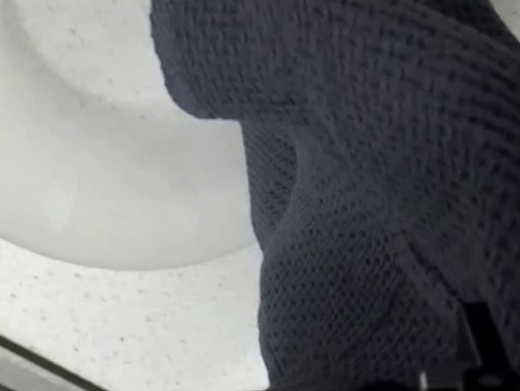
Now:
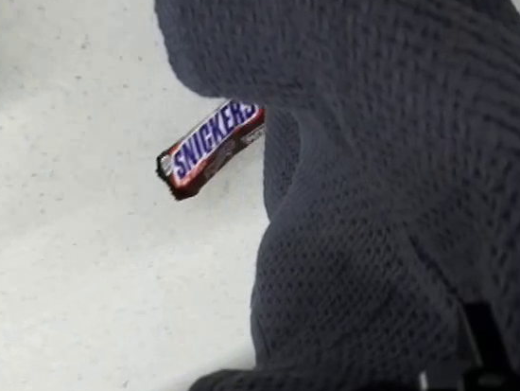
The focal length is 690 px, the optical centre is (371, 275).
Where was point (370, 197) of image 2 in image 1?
moved
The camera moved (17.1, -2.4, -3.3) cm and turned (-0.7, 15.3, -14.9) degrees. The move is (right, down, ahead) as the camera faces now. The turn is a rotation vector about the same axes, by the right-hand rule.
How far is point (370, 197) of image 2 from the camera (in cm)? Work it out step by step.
Match in image 1: it moved, so can't triangulate
Depth ≈ 17.9 cm
